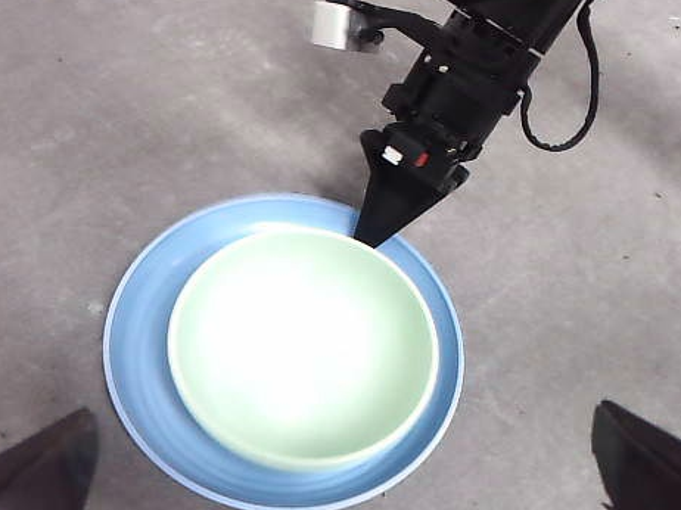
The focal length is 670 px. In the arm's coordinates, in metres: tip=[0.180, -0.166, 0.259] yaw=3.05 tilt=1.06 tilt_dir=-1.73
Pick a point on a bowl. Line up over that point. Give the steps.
Bowl: at (302, 344)
Going straight down, the gripper lands: below the picture
Error right in the picture ~ -0.001 m
Error up in the picture ~ 0.161 m
Picture right, in the arm's axes = (cos(yaw), sin(yaw)) = (cos(3.05), sin(3.05)) = (-0.996, 0.091)
Picture up, in the arm's axes = (-sin(yaw), cos(yaw)) = (-0.091, -0.996)
Move = error right * picture right + error up * picture up = -0.001 * (-0.996, 0.091) + 0.161 * (-0.091, -0.996) = (-0.014, -0.160) m
New position = tip + move = (0.180, -0.166) + (-0.014, -0.160) = (0.166, -0.326) m
Length of the move = sqrt((-0.014)**2 + (-0.160)**2) = 0.161 m
Already lined up (within 0.02 m)? 0.161 >= 0.02, so no
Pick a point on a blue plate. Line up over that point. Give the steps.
Blue plate: at (158, 423)
Going straight down, the gripper lands: below the picture
Error right in the picture ~ -0.074 m
Error up in the picture ~ 0.107 m
Picture right, in the arm's axes = (cos(yaw), sin(yaw)) = (cos(3.05), sin(3.05)) = (-0.996, 0.091)
Picture up, in the arm's axes = (-sin(yaw), cos(yaw)) = (-0.091, -0.996)
Move = error right * picture right + error up * picture up = -0.074 * (-0.996, 0.091) + 0.107 * (-0.091, -0.996) = (0.064, -0.113) m
New position = tip + move = (0.180, -0.166) + (0.064, -0.113) = (0.244, -0.279) m
Length of the move = sqrt(0.064**2 + (-0.113)**2) = 0.130 m
Already lined up (within 0.02 m)? 0.130 >= 0.02, so no
